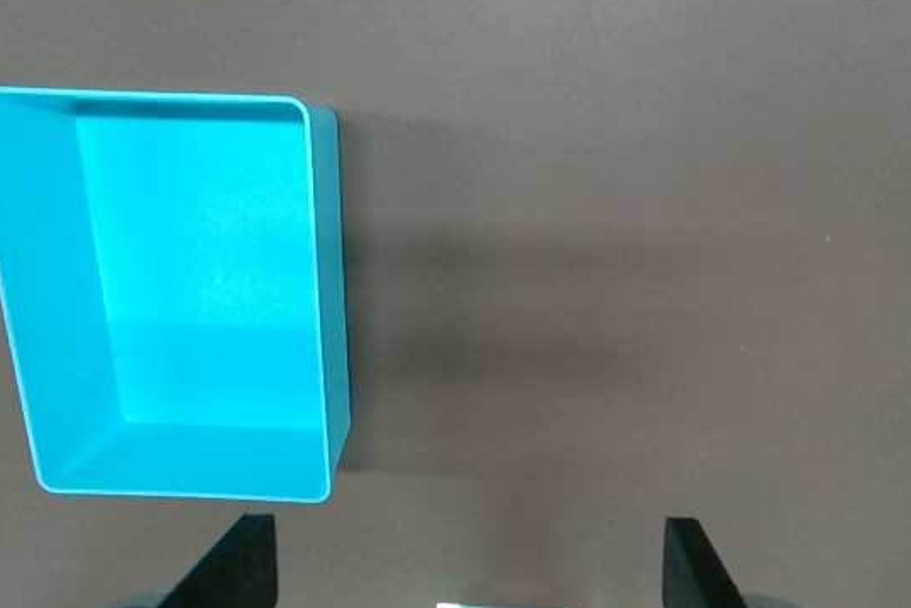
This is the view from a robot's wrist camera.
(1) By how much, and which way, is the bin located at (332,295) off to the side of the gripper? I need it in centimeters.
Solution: Best guess: 13.8cm left.
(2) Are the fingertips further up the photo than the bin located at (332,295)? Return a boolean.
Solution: False.
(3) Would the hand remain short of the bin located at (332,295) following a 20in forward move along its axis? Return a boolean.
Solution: false
